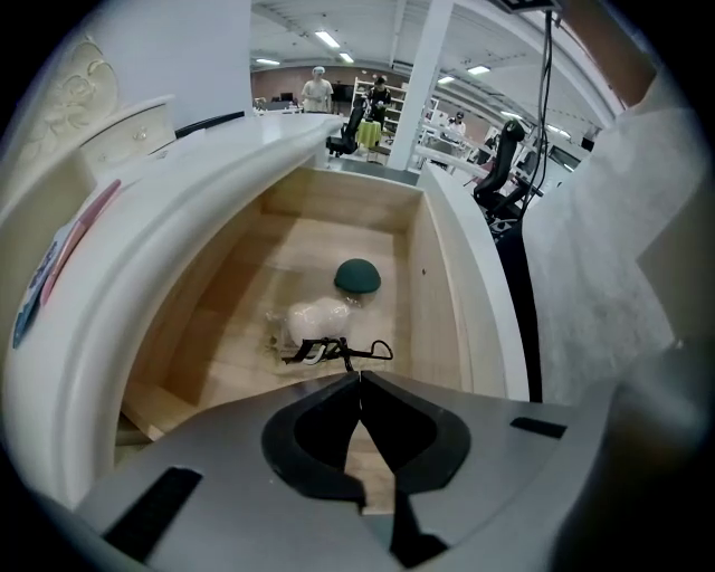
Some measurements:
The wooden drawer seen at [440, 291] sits 14.2 cm from the camera.
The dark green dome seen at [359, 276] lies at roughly 20.7 cm from the camera.
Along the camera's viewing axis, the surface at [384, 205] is 23.0 cm out.
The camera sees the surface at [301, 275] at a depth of 20.6 cm.
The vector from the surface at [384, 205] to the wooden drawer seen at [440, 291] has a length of 15.6 cm.
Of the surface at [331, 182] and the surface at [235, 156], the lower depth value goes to the surface at [235, 156].
